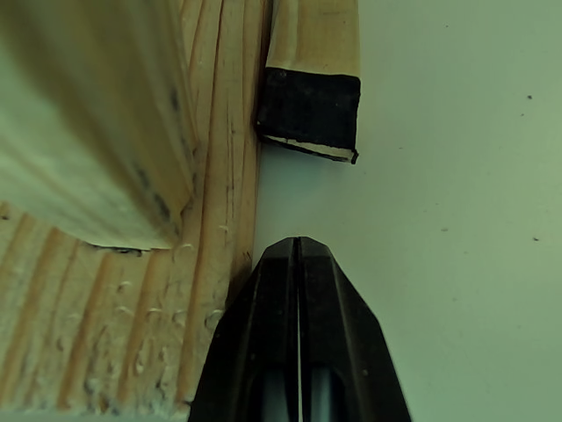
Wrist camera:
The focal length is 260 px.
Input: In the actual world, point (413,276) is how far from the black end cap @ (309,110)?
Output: 0.08 metres
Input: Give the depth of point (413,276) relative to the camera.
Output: 0.10 metres
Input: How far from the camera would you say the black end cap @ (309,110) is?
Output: 0.11 metres
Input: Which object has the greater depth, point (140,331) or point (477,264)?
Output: Point (477,264)
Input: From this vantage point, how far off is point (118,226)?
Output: 0.07 metres
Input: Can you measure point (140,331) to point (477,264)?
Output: 0.12 metres
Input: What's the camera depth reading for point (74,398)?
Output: 0.07 metres
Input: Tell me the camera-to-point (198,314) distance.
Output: 0.07 metres
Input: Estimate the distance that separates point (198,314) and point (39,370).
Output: 0.04 metres
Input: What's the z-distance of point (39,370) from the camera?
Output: 0.07 metres
